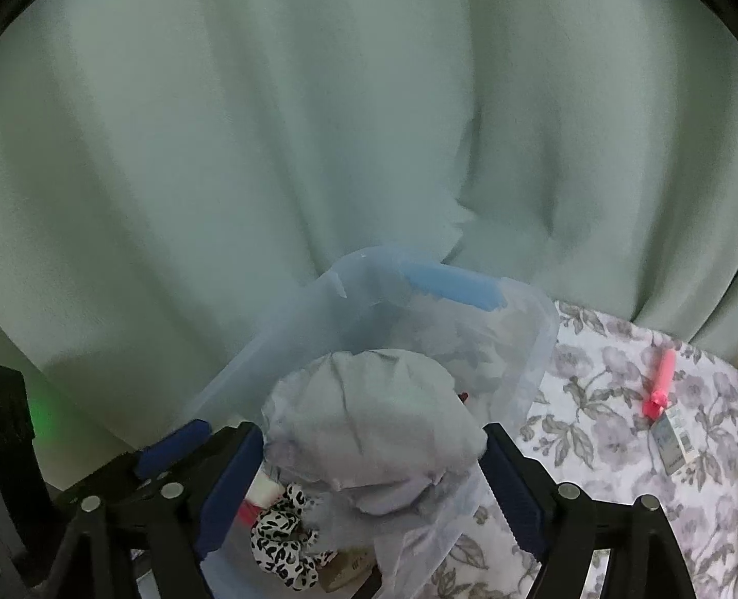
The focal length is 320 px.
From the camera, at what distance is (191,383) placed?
0.812 feet

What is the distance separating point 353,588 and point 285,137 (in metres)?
0.48

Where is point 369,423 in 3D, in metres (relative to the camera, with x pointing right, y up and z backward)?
(0.000, -0.038, -0.091)

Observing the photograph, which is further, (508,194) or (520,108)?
(508,194)

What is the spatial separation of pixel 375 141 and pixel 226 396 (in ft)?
0.95

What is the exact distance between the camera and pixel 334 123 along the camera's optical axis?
0.31 m

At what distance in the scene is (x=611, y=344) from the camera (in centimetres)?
33.8

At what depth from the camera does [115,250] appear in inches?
7.33

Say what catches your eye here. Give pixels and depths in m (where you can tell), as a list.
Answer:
- green curtain (308, 155): 0.348 m
- pink marker (663, 382)
- small tag (674, 442)
- crumpled grey paper ball (375, 428): 0.091 m
- floral tablecloth (618, 439): 0.245 m

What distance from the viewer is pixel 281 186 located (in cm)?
29.6

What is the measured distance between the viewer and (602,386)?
30.0cm

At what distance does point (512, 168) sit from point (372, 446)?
35.1 centimetres

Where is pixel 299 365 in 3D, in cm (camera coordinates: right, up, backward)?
(-6.6, -6.1, -28.8)

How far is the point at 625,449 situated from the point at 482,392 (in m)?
0.20

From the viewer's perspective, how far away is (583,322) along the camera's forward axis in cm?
37.7

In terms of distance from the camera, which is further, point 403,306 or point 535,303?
point 403,306

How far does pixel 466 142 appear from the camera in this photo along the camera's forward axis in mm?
346

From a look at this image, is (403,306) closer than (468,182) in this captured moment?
Yes
